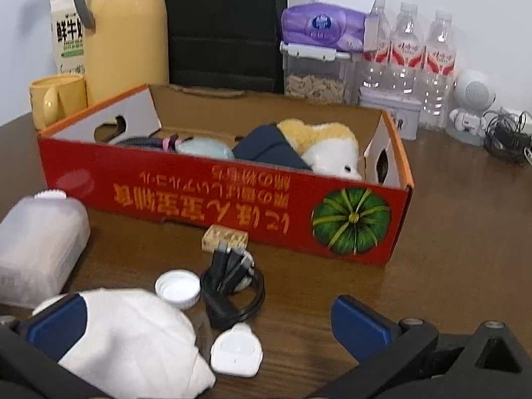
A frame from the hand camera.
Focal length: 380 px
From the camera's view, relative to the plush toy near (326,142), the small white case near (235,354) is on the left.
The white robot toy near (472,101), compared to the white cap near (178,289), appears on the right side in the image.
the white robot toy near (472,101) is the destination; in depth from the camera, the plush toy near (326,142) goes farther
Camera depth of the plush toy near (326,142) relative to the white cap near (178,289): farther.
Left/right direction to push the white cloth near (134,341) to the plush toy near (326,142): right.
